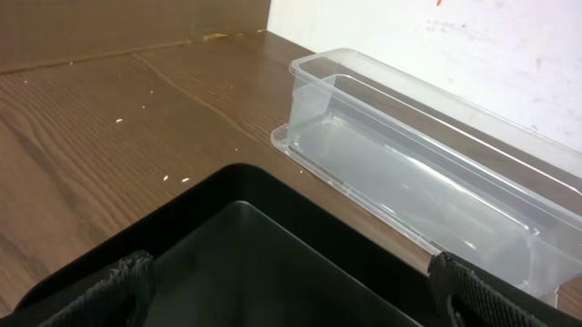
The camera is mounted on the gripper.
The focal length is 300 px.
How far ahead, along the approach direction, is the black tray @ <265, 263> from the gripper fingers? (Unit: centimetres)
11 centimetres

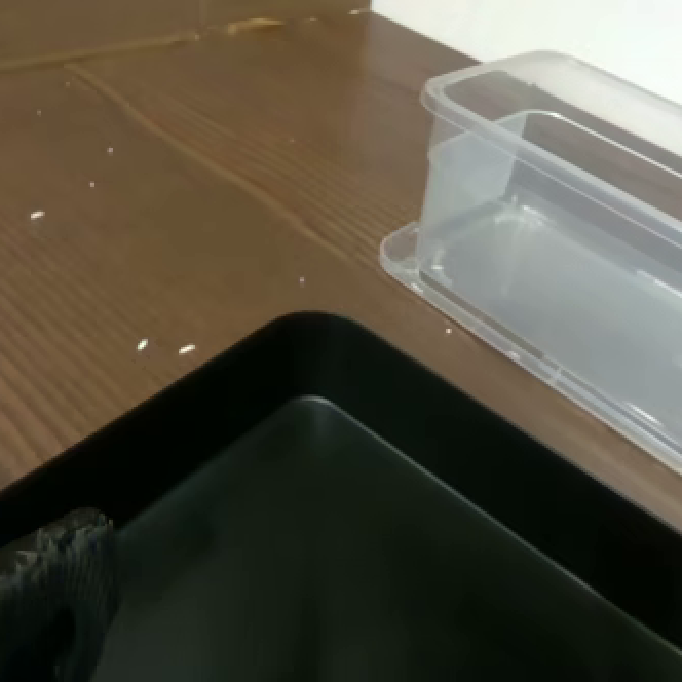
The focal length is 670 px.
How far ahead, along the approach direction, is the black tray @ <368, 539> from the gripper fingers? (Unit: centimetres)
11 centimetres

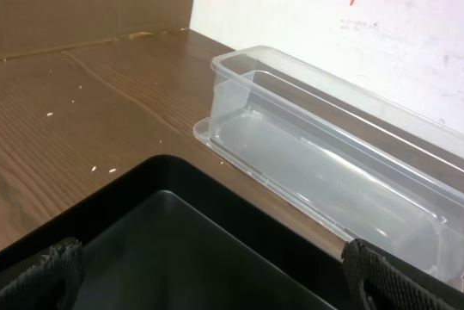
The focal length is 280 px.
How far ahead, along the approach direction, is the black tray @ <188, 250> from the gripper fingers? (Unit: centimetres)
11 centimetres

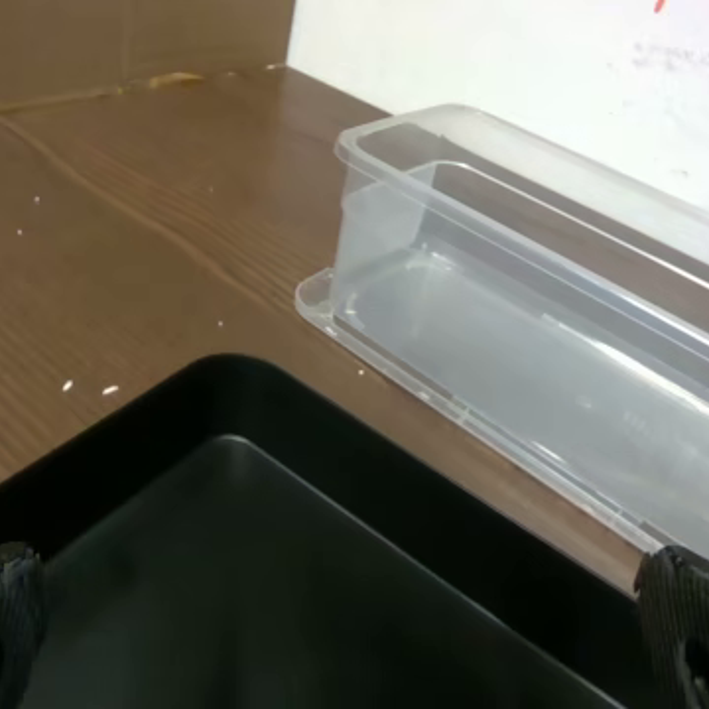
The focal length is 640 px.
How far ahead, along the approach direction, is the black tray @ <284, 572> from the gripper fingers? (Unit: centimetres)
11 centimetres

